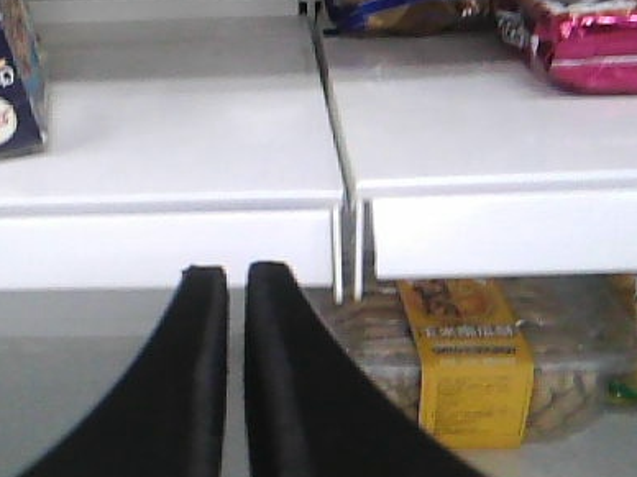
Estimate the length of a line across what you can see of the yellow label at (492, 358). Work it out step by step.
Physical size ~ 7.4 cm
Endpoints: (423, 370), (531, 352)
Size in pixels = sqrt((531 - 423)**2 + (370 - 352)**2) = 109 px
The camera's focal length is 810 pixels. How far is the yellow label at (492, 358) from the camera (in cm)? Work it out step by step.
Depth = focal length * physical size / size in pixels = 810 * 7.4 / 109 = 55.0 cm
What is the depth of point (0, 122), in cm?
34.6
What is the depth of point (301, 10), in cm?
63.2
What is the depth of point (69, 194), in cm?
32.0
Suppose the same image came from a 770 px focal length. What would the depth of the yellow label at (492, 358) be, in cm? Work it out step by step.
Depth = focal length * physical size / size in pixels = 770 * 7.4 / 109 = 52.3 cm
